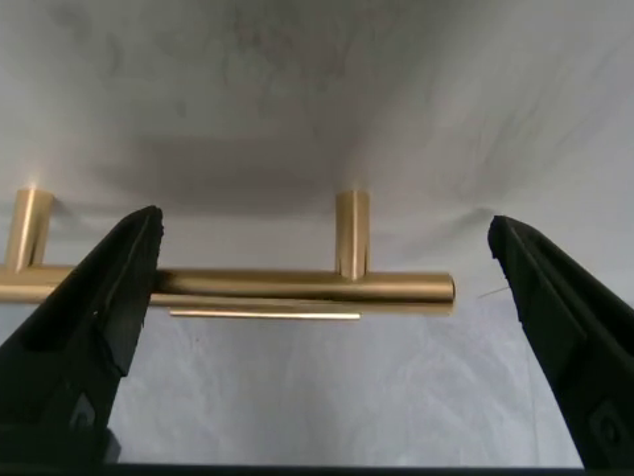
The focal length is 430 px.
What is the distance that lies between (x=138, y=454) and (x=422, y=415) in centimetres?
33.0

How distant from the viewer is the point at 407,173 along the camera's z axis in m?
0.132

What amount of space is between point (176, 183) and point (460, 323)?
45.9cm

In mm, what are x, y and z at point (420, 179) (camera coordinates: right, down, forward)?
(32, -18, 135)

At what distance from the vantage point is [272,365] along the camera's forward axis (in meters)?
0.513

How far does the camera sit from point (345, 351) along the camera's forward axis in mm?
516

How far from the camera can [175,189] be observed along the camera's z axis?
13.9 cm

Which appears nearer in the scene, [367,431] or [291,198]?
[291,198]

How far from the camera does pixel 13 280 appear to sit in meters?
0.126

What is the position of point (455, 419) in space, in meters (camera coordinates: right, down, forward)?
(0.157, 0.208, 0.501)

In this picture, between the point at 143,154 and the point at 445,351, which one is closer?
the point at 143,154

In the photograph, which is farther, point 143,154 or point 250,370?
point 250,370

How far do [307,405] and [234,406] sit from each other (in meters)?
0.085

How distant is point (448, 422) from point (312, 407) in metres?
0.156

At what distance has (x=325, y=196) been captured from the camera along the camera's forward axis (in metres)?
0.145

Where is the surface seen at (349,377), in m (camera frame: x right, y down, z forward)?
(0.037, 0.164, 0.510)

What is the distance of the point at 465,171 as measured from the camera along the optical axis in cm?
13.1

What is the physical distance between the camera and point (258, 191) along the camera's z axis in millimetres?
141

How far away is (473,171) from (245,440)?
464mm

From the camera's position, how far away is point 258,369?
0.512m

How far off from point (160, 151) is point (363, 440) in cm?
46.8
